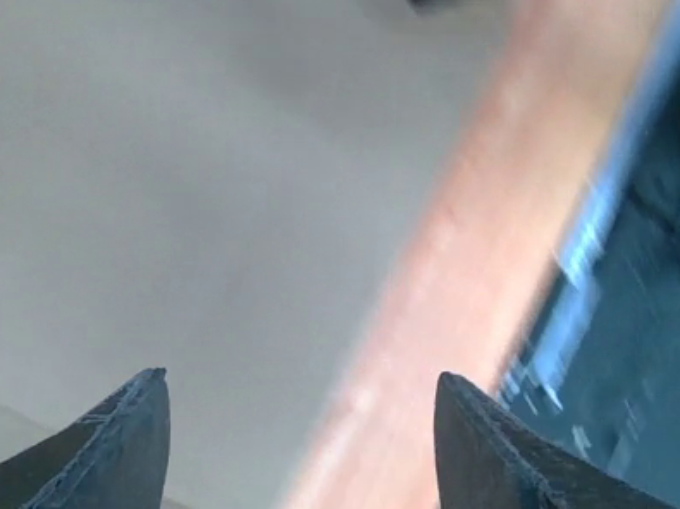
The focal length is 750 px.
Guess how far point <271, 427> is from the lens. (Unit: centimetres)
30.2 centimetres
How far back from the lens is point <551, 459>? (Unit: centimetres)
9.9 centimetres
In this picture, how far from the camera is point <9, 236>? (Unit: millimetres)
289 millimetres
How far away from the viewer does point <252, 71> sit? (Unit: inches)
13.0 inches
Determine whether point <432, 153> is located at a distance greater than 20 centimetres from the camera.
Yes
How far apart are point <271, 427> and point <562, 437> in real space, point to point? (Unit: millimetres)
132 millimetres
